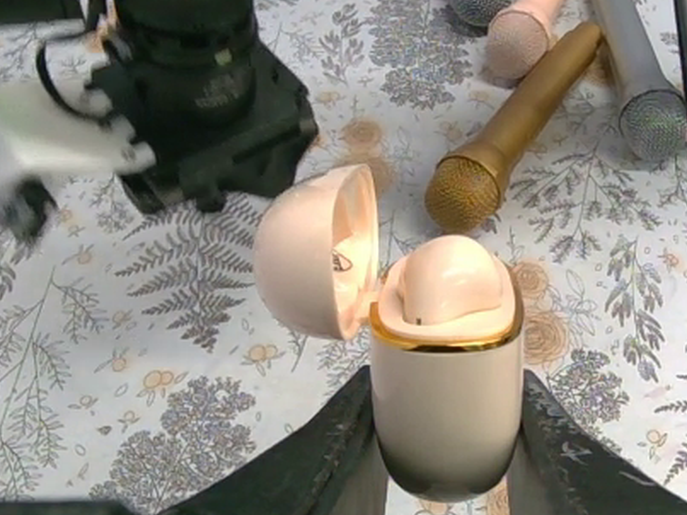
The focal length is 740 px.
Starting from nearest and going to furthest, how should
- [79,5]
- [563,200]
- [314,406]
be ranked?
[79,5], [314,406], [563,200]

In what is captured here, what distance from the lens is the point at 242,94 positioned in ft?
1.157

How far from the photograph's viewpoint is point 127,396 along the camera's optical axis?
43.5cm

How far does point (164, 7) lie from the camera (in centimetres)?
30.5

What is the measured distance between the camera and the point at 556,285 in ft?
1.478

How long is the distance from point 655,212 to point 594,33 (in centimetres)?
17.2

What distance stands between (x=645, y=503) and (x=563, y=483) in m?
0.011

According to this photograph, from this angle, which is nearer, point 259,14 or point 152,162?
point 152,162

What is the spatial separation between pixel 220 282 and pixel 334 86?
19.7 cm

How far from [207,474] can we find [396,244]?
0.604 feet

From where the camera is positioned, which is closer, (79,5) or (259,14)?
(79,5)

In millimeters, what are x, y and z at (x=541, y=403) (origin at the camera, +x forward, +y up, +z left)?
(115, -24, -32)

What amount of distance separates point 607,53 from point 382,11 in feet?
0.645

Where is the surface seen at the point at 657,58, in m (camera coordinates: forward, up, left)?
(0.528, 0.150, -0.236)

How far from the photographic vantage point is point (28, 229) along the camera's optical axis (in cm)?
34.4

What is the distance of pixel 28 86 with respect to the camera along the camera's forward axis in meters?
0.350

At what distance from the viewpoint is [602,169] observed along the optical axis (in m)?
0.507

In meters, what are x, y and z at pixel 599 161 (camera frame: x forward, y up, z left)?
(0.513, 0.070, -0.185)

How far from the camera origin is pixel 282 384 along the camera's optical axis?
428 mm

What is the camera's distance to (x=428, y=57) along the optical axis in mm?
598

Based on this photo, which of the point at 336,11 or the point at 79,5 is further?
the point at 336,11

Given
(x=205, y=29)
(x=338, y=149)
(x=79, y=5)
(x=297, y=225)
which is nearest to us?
(x=297, y=225)
